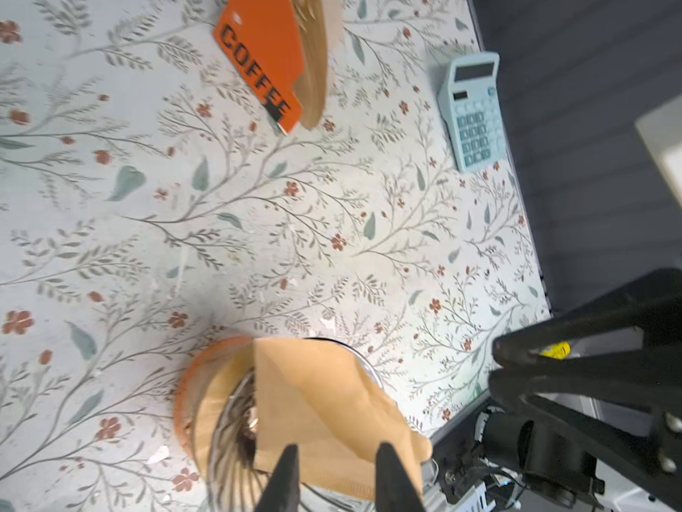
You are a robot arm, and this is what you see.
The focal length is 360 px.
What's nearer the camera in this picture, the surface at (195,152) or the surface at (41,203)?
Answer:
The surface at (41,203).
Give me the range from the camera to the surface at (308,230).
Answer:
388mm.
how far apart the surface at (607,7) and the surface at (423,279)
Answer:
454mm.
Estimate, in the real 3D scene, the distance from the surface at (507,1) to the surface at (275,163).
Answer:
531mm.
